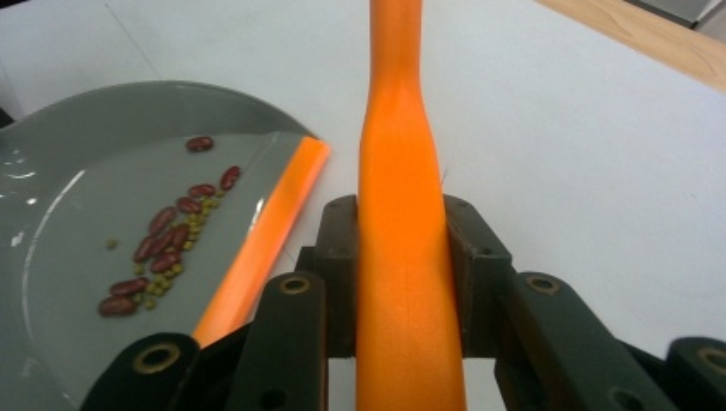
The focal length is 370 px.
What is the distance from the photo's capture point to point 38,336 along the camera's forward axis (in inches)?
6.91

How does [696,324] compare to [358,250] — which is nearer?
[358,250]

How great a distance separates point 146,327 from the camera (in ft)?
0.579

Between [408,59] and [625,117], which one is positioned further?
[625,117]

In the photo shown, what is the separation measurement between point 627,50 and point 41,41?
0.457 meters

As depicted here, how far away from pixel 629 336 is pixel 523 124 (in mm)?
135

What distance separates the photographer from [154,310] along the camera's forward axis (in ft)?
0.595

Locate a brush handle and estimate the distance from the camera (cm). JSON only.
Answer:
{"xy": [398, 172], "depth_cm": 10.1}

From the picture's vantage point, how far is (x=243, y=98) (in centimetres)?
25.1

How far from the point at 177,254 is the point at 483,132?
0.639 ft

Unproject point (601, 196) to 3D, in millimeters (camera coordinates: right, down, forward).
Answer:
(136, -5, 210)

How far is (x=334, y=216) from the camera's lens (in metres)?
0.097

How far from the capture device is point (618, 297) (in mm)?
179

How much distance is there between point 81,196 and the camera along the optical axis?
219 millimetres

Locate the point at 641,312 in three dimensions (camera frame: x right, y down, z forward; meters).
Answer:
(0.132, 0.051, 0.175)

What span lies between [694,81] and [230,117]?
12.65 inches

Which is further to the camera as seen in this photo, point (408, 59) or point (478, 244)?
point (408, 59)

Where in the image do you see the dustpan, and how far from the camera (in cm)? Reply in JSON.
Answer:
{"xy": [52, 172], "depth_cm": 22.9}

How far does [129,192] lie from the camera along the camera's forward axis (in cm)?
21.9
